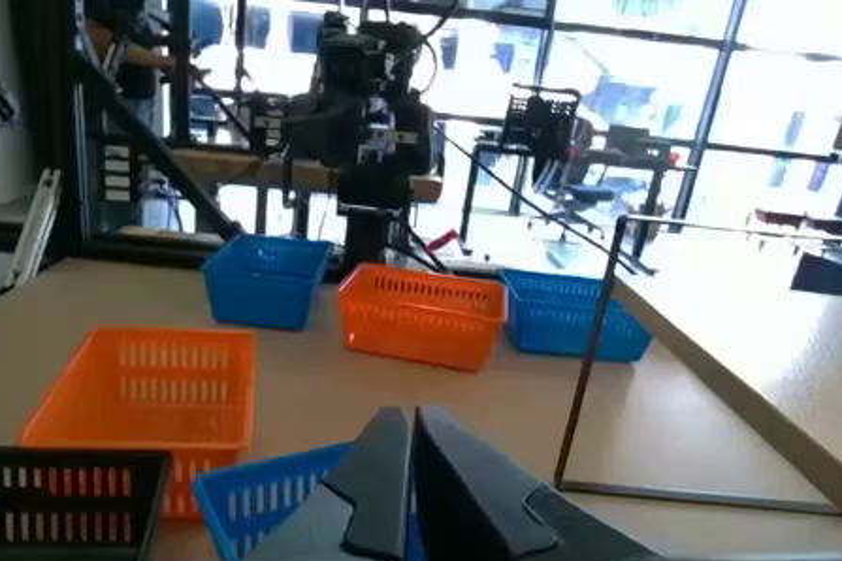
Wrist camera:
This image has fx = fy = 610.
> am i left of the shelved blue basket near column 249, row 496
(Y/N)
N
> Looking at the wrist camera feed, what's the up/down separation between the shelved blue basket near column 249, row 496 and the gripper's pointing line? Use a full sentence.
Looking through the wrist camera, the vertical separation between the gripper's forward line and the shelved blue basket near column 249, row 496 is 13.2 centimetres down.
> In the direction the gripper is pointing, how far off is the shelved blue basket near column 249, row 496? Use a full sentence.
The along-axis distance from the fingertips to the shelved blue basket near column 249, row 496 works out to 17.5 centimetres.
